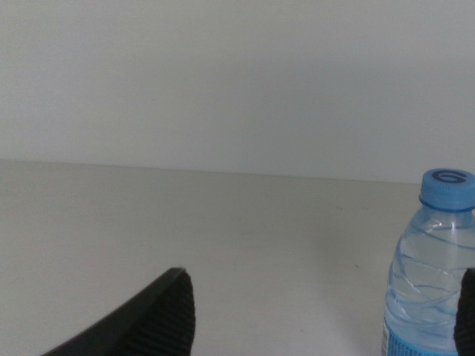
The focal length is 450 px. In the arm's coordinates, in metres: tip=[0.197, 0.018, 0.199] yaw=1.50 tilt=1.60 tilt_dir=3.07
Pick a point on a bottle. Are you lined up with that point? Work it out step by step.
Bottle: at (440, 242)
Going straight down, the gripper lands: below the image
Offset right in the image ≈ 0.068 m
Offset up in the image ≈ 0.121 m
Image right, in the arm's axes = (cos(yaw), sin(yaw)) = (cos(1.50), sin(1.50)) = (0.071, 0.997)
Image up, in the arm's axes = (-sin(yaw), cos(yaw)) = (-0.997, 0.071)
Move = offset right * image right + offset up * image up = 0.068 * (0.071, 0.997) + 0.121 * (-0.997, 0.071) = (-0.116, 0.076) m
New position = tip + move = (0.197, 0.018) + (-0.116, 0.076) = (0.081, 0.094) m
Length of the move = sqrt((-0.116)^2 + 0.076^2) = 0.139 m
Lined up (within 0.02 m)? 0.139 >= 0.02, so no
